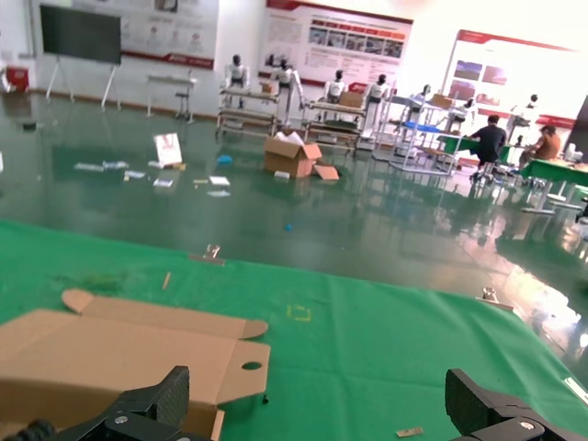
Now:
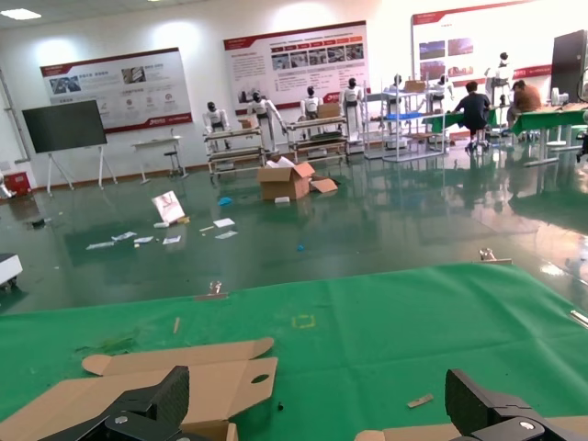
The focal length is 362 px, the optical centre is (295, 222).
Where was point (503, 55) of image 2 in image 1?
[533, 97]
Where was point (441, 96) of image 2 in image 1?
[462, 119]
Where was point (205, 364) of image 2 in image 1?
[192, 332]
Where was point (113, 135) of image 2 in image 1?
[129, 59]
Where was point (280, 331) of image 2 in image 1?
[274, 317]
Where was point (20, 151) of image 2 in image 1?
[27, 44]
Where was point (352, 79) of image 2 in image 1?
[383, 75]
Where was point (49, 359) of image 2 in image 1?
[25, 280]
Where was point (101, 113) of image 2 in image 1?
[122, 32]
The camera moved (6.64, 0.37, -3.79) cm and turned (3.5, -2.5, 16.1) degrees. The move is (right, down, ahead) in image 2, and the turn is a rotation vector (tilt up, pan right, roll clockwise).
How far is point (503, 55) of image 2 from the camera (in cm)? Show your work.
Match in image 1: (533, 97)
Lens distortion: small
Without the rotation = (533, 97) rotated by (-3.5, 2.5, -16.1) degrees = (508, 55)
Disparity in x = 508 - 503 = 5 px, too small to triangulate
Depth by eye ~ 531.7 cm
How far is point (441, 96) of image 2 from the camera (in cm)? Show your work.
Match in image 1: (462, 119)
Lens distortion: small
Without the rotation = (462, 119) rotated by (-3.5, 2.5, -16.1) degrees = (446, 96)
Disparity in x = 446 - 441 = 5 px, too small to triangulate
Depth by eye ~ 511.5 cm
